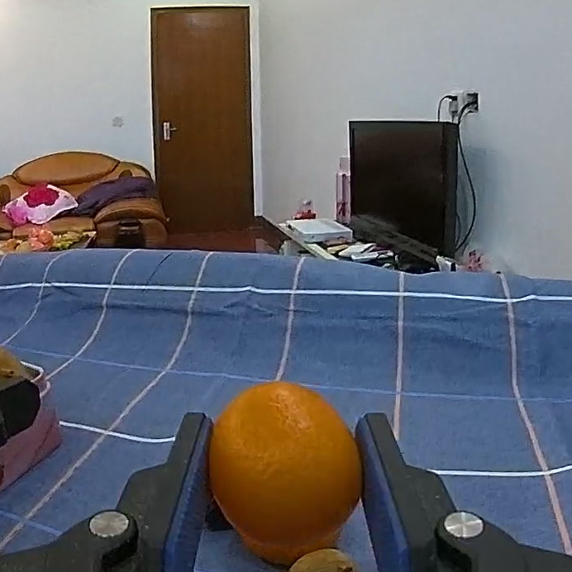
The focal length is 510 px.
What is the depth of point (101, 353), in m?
0.42
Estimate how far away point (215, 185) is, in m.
4.44
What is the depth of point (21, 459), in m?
0.26
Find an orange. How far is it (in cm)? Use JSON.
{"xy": [285, 467], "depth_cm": 10.0}
